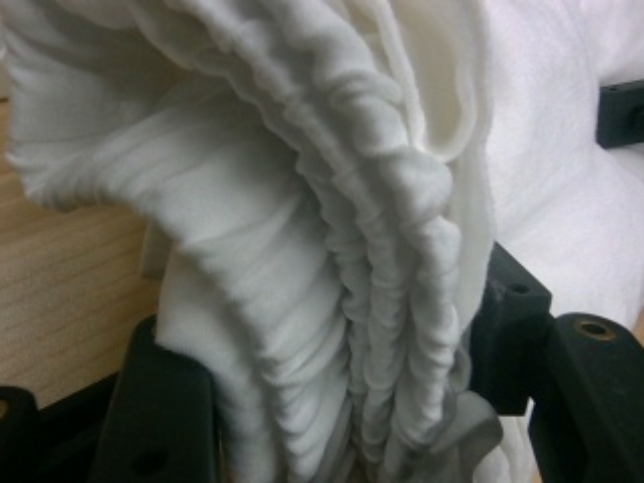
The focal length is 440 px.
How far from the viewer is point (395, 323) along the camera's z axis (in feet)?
0.223

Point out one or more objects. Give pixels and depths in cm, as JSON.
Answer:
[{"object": "cloth", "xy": [363, 302], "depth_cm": 7.1}]

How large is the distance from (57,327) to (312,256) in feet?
0.243

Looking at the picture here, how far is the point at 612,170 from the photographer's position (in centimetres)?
16.8

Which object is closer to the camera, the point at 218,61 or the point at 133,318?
the point at 218,61

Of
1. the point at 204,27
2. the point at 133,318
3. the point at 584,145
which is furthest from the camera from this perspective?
the point at 584,145

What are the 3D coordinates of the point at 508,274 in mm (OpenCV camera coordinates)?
(33, 6, 79)

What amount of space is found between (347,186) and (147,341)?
4.1 centimetres

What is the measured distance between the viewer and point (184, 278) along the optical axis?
0.229 feet

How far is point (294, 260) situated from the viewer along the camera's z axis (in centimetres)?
7.0

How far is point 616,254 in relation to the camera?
0.147 meters

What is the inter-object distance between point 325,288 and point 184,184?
2.8 cm

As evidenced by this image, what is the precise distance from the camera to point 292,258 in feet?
0.230

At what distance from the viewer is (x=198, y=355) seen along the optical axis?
0.067 metres

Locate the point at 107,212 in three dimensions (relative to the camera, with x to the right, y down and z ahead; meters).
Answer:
(-0.061, -0.008, 0.124)

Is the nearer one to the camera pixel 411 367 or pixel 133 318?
pixel 411 367

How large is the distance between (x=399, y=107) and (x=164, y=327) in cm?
4.9

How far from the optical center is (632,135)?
17.2 cm
